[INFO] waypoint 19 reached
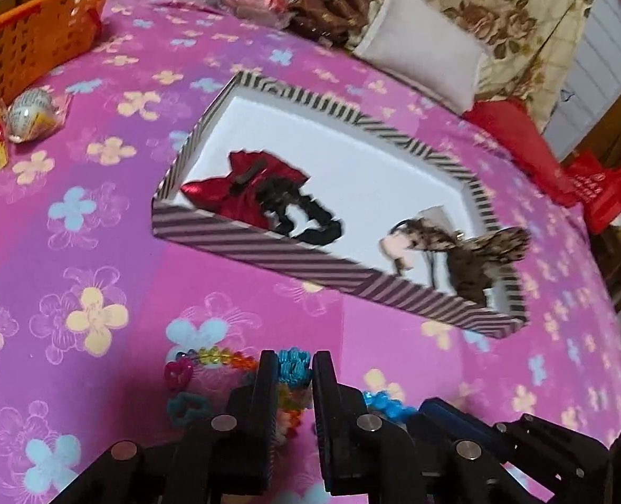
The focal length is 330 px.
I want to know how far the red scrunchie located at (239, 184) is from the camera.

approx. 0.222 metres

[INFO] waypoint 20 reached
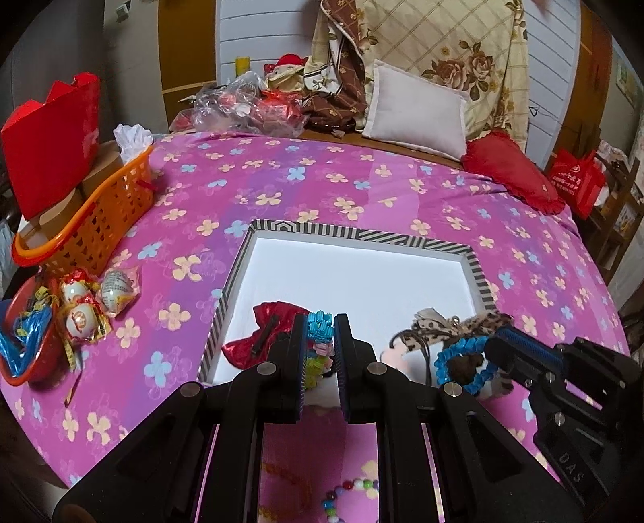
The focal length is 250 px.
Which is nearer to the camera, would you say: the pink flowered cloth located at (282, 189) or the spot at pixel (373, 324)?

the spot at pixel (373, 324)

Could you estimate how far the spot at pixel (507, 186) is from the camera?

approx. 0.579 metres

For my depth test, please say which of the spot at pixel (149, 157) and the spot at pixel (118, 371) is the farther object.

the spot at pixel (149, 157)

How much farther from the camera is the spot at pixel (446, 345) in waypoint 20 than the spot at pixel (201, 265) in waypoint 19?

0.047 metres

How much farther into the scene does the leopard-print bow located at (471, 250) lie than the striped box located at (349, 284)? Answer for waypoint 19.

approx. 0.083 metres

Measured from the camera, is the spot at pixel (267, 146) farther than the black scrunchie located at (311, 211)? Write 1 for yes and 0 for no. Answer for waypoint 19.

1

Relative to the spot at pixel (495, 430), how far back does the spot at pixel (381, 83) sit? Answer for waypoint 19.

approx. 0.444 metres

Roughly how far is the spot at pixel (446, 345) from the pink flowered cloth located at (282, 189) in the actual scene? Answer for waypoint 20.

approx. 0.379 metres

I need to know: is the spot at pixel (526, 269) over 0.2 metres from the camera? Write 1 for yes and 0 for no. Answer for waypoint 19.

1

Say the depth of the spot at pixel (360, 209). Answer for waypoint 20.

approx. 0.402 metres

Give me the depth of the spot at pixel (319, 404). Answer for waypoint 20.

approx. 0.214 metres

